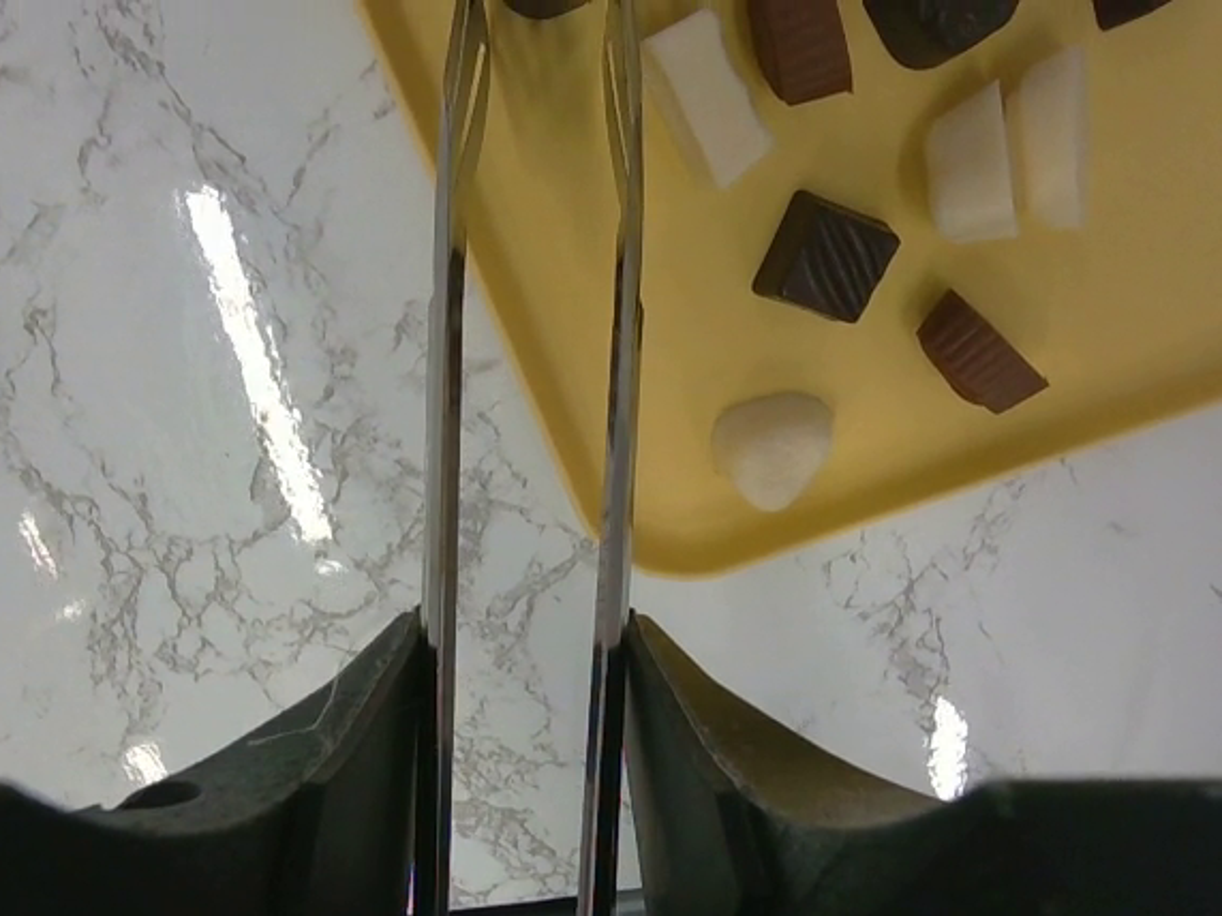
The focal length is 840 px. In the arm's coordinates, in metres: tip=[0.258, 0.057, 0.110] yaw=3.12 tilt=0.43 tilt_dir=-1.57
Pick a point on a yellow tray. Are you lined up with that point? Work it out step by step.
Yellow tray: pixel (1109, 304)
Spot straight below the gripper: (528, 437)
Error right in the picture ≈ 0.156 m
Error up in the picture ≈ 0.039 m
Picture right, in the arm's axes = (cos(yaw), sin(yaw)) = (cos(3.12), sin(3.12)) = (-1.000, 0.022)
Picture up, in the arm's axes = (-sin(yaw), cos(yaw)) = (-0.022, -1.000)
Move = error right · picture right + error up · picture up = 0.156 · (-1.000, 0.022) + 0.039 · (-0.022, -1.000) = (-0.157, -0.036) m
New position = tip + move = (0.258, 0.057) + (-0.157, -0.036) = (0.101, 0.021) m
Distance to move = √((-0.157)² + (-0.036)²) = 0.161 m
Lined up (within 0.02 m)? 0.161 ≥ 0.02, so no
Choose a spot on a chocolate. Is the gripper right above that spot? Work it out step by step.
Chocolate: pixel (829, 255)
Spot straight below the gripper: (528, 437)
Error right in the picture ≈ 0.074 m
Error up in the picture ≈ 0.054 m
Picture right, in the arm's axes = (cos(yaw), sin(yaw)) = (cos(3.12), sin(3.12)) = (-1.000, 0.022)
Picture up, in the arm's axes = (-sin(yaw), cos(yaw)) = (-0.022, -1.000)
Move = error right · picture right + error up · picture up = 0.074 · (-1.000, 0.022) + 0.054 · (-0.022, -1.000) = (-0.075, -0.052) m
New position = tip + move = (0.258, 0.057) + (-0.075, -0.052) = (0.183, 0.005) m
Distance to move = √((-0.075)² + (-0.052)²) = 0.091 m
Lined up (within 0.02 m)? 0.091 ≥ 0.02, so no
